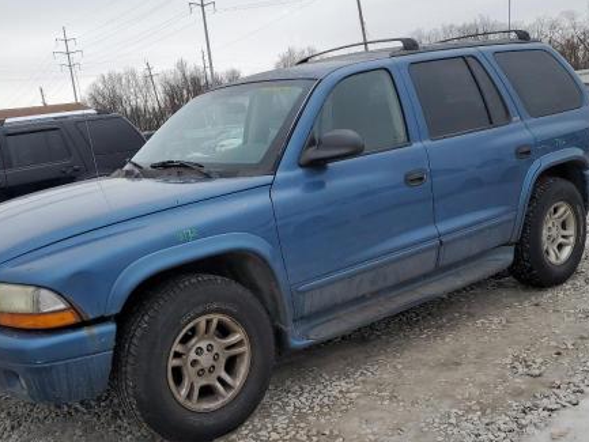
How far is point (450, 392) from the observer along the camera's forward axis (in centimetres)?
353

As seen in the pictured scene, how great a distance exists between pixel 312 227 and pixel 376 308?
71 cm

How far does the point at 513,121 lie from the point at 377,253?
5.49ft

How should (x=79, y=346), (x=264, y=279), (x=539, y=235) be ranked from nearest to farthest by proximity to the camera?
1. (x=79, y=346)
2. (x=264, y=279)
3. (x=539, y=235)

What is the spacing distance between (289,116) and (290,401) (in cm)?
160

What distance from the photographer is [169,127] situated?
14.6ft

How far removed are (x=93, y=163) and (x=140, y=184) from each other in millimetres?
5138

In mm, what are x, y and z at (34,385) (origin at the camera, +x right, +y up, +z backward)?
(-1140, -722, -2718)

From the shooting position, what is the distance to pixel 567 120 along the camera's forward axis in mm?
5121

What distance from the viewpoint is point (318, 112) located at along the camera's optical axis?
3.67m

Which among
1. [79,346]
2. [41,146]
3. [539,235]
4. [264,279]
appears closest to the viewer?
[79,346]

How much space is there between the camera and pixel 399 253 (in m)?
3.88

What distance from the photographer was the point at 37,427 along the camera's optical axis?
3445mm

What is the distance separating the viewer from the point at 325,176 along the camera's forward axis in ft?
11.6

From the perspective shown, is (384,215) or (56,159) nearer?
(384,215)

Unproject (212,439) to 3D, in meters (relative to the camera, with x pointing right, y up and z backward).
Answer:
(-0.41, -1.09, -3.14)

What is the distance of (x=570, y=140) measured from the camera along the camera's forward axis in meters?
5.09

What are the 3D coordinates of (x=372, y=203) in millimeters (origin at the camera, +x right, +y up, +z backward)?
(440, 99, -3718)

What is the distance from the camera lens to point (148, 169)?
3918 millimetres

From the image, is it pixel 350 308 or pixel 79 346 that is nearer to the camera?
pixel 79 346

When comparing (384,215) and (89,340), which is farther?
(384,215)

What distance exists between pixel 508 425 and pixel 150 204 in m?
2.03

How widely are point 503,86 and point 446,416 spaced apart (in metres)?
2.55
